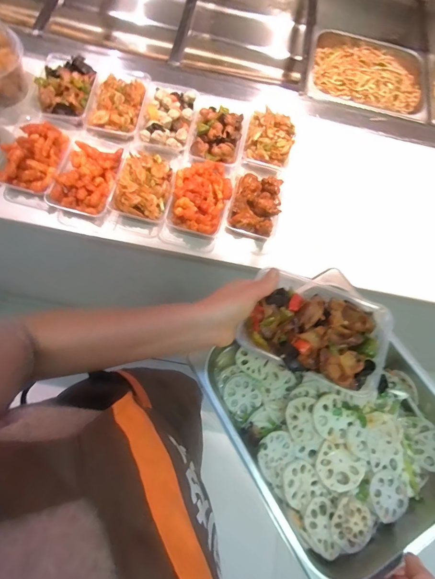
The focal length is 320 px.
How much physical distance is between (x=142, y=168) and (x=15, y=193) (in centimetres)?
25.7

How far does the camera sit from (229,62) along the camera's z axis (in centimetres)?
113.8

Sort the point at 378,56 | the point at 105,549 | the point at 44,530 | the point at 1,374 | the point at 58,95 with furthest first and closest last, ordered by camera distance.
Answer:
the point at 378,56, the point at 58,95, the point at 1,374, the point at 105,549, the point at 44,530

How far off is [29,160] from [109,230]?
0.20 metres

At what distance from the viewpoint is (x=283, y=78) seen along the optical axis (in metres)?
1.18

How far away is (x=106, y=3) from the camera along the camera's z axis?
116.8cm

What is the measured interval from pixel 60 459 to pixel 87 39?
1.37 meters

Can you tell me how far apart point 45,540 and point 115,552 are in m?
0.05

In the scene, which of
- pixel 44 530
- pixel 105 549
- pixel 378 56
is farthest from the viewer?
pixel 378 56

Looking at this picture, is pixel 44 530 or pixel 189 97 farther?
pixel 189 97

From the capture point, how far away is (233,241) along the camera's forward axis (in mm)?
652

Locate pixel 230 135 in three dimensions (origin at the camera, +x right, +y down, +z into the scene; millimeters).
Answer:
(28, -331, 689)

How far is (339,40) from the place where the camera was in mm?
1025

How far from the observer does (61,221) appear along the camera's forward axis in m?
0.63

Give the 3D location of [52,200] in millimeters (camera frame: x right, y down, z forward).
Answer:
(-310, -168, 605)

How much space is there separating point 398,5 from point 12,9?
1357 mm

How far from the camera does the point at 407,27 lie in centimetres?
113.9

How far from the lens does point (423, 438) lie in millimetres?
444

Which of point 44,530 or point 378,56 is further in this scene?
point 378,56

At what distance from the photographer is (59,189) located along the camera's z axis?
1.991ft

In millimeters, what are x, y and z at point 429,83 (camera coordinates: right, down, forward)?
(618, -602, 936)

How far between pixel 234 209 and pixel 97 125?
1.086 feet

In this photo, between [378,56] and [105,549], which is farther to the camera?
[378,56]
